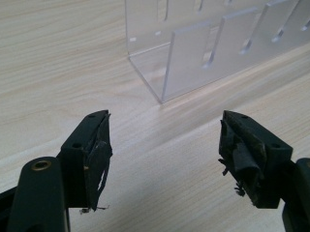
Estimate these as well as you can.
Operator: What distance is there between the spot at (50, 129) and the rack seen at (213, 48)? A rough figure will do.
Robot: roughly 137 millimeters
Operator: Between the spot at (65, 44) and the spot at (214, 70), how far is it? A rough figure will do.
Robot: roughly 151 millimeters
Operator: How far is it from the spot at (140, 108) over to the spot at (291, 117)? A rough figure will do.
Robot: roughly 129 millimeters
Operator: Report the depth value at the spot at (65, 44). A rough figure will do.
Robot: roughly 213 millimeters
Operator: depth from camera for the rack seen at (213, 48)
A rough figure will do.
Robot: roughly 156 millimeters
